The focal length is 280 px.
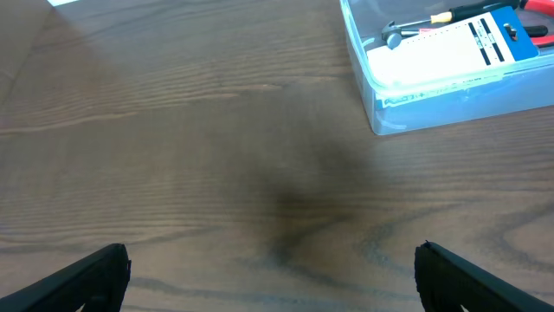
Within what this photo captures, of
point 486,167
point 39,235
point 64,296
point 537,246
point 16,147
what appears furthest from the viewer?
point 16,147

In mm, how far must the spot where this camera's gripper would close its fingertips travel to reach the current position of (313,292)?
198

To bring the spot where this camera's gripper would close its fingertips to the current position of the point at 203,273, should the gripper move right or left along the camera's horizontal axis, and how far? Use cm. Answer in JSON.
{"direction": "left", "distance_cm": 7.8}

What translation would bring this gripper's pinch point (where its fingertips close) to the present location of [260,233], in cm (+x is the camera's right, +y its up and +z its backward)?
(-1.9, -4.9, -20.5)

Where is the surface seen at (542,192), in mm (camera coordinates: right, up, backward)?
(247, -35, -262)

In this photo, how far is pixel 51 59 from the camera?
1.737ft

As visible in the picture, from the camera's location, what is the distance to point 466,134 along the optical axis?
0.989 feet

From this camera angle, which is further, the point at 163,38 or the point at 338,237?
the point at 163,38

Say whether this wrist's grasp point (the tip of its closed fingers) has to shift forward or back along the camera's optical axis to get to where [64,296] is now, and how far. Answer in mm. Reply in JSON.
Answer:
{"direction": "back", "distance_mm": 30}

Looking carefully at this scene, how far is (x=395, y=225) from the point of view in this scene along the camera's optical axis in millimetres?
276

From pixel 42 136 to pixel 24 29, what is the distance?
0.925 ft

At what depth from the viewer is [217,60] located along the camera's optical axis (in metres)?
0.433

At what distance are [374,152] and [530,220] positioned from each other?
0.151 metres

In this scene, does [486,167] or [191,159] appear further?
[191,159]

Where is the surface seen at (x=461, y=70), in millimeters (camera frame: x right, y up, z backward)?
(184, 86, -282)

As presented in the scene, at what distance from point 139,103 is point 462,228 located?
0.444 m

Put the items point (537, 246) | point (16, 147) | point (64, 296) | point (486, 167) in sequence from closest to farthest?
point (64, 296)
point (537, 246)
point (486, 167)
point (16, 147)

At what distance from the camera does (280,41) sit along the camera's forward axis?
423 millimetres

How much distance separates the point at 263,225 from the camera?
304mm

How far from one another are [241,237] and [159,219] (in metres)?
0.107

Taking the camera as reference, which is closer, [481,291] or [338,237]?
[481,291]

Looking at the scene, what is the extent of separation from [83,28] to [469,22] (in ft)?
2.158

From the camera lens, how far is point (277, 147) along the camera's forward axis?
13.50 inches

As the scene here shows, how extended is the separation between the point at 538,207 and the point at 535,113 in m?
0.107

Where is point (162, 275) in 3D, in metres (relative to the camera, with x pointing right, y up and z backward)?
(-0.127, -0.129, -0.302)

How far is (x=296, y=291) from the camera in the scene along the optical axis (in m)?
0.268

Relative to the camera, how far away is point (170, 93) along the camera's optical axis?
42.3cm
